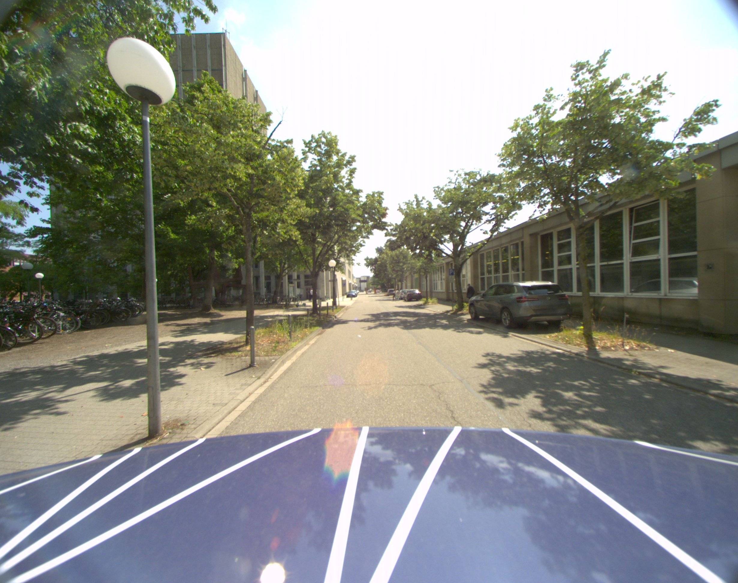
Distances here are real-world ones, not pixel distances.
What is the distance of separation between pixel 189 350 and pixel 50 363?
2.66 meters

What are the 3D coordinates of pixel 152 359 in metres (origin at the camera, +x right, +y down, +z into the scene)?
(-5.24, 1.63, 6.53)

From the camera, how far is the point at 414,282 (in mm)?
52454

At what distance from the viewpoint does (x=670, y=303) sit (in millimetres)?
8037

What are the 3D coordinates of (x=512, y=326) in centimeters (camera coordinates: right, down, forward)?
(492, 119, 943)

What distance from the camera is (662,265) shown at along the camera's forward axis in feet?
27.3

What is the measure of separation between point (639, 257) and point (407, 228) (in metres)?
10.1

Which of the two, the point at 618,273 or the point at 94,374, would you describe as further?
the point at 618,273

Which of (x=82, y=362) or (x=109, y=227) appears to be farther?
(x=109, y=227)

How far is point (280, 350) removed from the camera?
7.48 metres

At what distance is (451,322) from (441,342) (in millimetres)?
5202

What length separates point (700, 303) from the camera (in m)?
7.06

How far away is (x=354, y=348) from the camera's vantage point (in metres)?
7.92

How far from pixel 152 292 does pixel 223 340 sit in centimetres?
4810

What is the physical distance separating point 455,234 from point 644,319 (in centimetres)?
959

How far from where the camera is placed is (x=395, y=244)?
16362 mm

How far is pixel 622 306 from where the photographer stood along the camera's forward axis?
9606 millimetres

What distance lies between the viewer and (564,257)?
12513 mm

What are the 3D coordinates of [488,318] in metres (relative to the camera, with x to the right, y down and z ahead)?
(4.94, 1.09, 11.34)

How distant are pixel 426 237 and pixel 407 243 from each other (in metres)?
1.30

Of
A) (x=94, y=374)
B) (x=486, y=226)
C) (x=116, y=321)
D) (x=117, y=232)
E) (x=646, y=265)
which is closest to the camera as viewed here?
(x=94, y=374)

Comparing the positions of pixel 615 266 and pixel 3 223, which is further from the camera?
pixel 3 223

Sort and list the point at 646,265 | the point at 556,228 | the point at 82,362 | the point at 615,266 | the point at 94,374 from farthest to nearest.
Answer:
the point at 556,228 > the point at 615,266 > the point at 646,265 > the point at 82,362 > the point at 94,374
